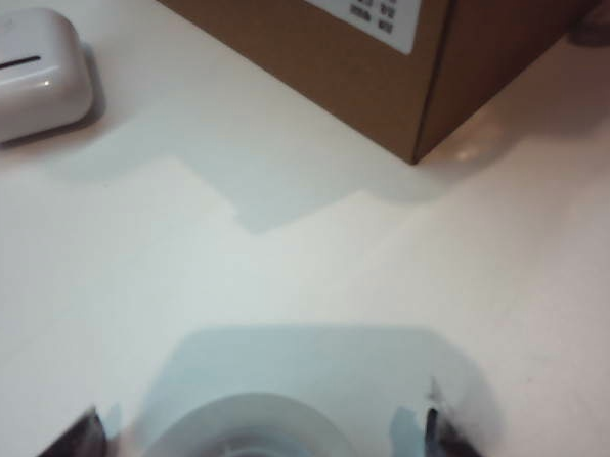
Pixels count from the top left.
To push the white oblong gadget located at [31, 86] off the nearer of the photo's left and right edges, which side of it do I poke, right or left? -> Right.
If the gripper's shell got scuffed by the white oblong gadget located at [31, 86], which side, right or left in the camera's view, would the scuff least likely be on? -> Right.
To reach the brown cardboard box located at [402, 99] from the image centre, should the gripper move away from or towards the image's right edge? -> Towards.
